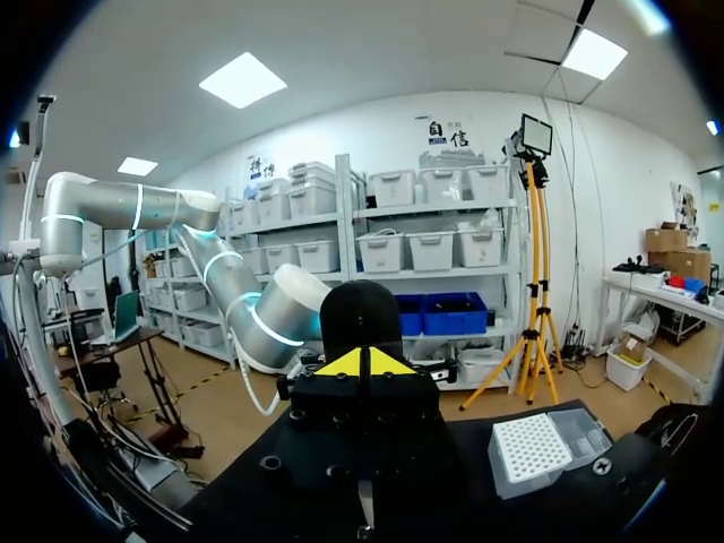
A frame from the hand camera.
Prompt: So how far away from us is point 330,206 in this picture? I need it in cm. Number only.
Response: 183.5

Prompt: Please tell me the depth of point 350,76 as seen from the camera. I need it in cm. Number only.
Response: 159.5

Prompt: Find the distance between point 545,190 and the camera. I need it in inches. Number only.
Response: 64.5

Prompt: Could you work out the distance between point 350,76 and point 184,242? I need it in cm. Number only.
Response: 196.8

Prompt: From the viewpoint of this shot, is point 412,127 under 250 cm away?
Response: yes

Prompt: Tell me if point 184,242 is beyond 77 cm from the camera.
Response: no

